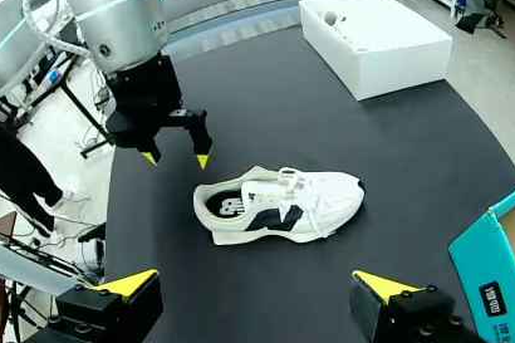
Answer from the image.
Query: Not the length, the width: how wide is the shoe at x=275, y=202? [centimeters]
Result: Looks like 11.2 centimeters.
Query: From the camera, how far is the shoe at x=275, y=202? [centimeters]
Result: Roughly 40.5 centimeters.
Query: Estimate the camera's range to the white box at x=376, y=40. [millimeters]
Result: It's about 653 millimeters away.
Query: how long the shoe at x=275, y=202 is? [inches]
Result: My estimate is 11.0 inches.
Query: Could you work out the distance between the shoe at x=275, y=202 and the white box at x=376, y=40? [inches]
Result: ~24.1 inches
